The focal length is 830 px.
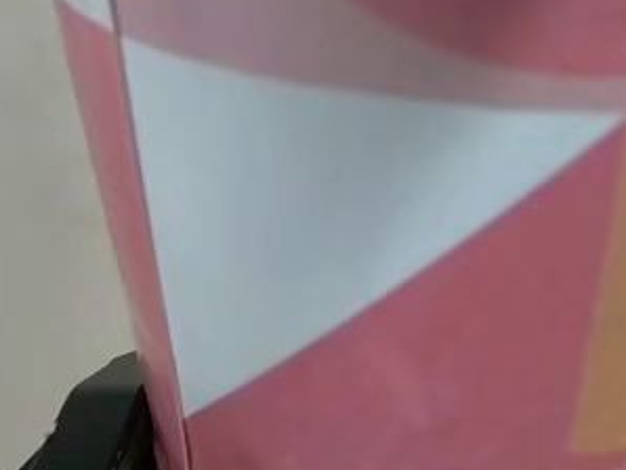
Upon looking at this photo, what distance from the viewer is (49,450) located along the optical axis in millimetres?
69

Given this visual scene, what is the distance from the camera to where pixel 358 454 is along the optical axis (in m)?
0.054

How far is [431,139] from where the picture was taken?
4.9cm

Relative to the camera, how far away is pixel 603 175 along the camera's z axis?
1.91 inches

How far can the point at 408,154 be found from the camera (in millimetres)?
50

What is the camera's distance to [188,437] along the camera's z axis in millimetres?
60

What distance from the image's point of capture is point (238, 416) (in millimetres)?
56
